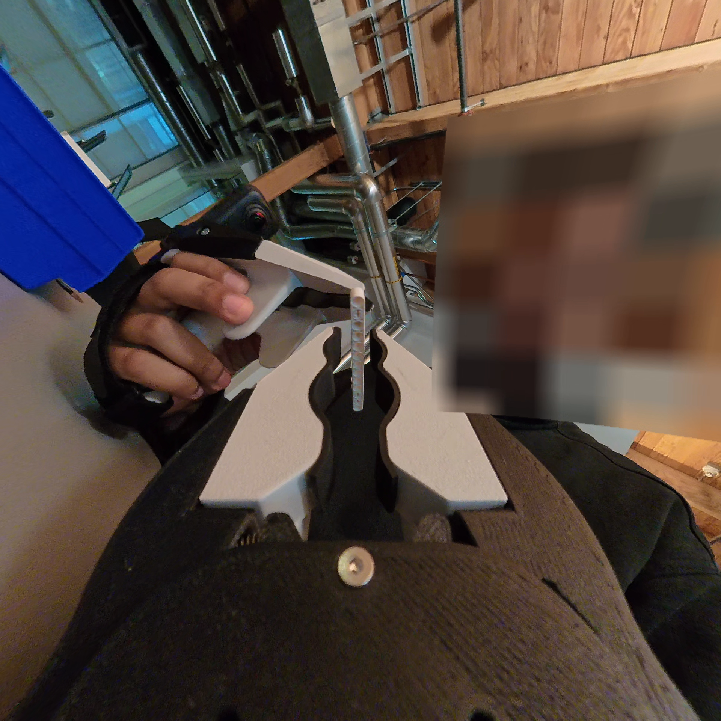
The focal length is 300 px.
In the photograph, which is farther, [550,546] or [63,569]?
[63,569]

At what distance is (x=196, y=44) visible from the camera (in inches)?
132.74

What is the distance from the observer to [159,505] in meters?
0.063

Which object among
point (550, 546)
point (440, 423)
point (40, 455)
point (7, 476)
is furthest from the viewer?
point (40, 455)

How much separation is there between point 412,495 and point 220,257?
0.170 m

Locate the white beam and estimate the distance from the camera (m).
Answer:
(358, 374), 0.162 m

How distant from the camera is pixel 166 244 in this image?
203mm

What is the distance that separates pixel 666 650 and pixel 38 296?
0.568 metres

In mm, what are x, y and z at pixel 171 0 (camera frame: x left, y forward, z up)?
(1980, 3161, 3758)

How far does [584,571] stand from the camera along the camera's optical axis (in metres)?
0.053

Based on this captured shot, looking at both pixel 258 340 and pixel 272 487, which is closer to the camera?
pixel 272 487

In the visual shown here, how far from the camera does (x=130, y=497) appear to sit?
0.512 ft

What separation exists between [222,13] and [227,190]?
6.563 feet

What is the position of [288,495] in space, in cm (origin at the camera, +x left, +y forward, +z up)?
(1.6, 6.6, -2.9)

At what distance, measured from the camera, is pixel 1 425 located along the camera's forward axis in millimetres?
123

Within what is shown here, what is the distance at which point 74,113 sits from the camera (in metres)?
4.568

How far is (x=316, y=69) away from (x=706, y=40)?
7.239ft

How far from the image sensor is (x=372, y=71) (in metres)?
2.368
